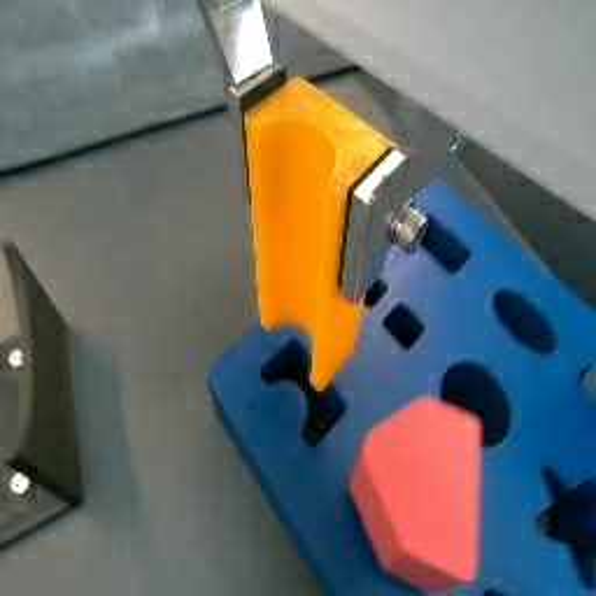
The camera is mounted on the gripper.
Please identify which of the spot at pixel 96,410 and the spot at pixel 464,441 is nearest the camera. the spot at pixel 464,441
Say the depth of the spot at pixel 64,331. No need to be exact. 29 cm
What's the z-distance of the spot at pixel 178,515 from the camera? No need to be exact. 24 cm
Going by depth from the camera, is the spot at pixel 497,529 the nearer one relative to the spot at pixel 192,487? Yes or no? yes
Tell me how far into the scene the spot at pixel 345,287 sits, measured from the camera. No need to be exact. 13 cm
